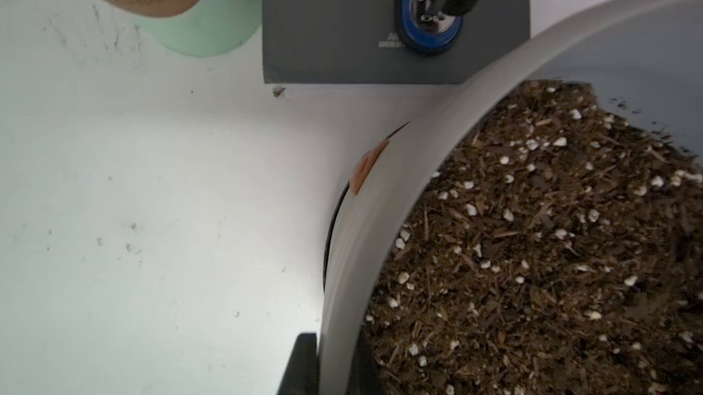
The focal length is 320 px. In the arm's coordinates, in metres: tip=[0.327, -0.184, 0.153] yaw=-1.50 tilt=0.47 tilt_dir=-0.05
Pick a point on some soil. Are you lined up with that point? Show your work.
Soil: pixel (562, 308)
Where the gripper would land: (334, 347)
Offset right in the image: about 0.098 m
Offset up in the image: about -0.006 m (measured parallel to the ground, though from here the point appears above the landing spot)
Image right, in the arm's axes = (cos(yaw), sin(yaw)) = (cos(-1.50), sin(-1.50)) = (0.071, -0.997)
Image up, in the arm's axes = (-sin(yaw), cos(yaw)) = (0.997, 0.071)
Move = offset right * image right + offset up * image up = 0.098 * (0.071, -0.997) + (-0.006) * (0.997, 0.071) = (0.001, -0.098) m
New position = tip + move = (0.327, -0.184) + (0.001, -0.098) = (0.328, -0.282) m
Distance to move = sqrt(0.001^2 + (-0.098)^2) = 0.098 m
Lined up (within 0.02 m)? 0.098 >= 0.02, so no
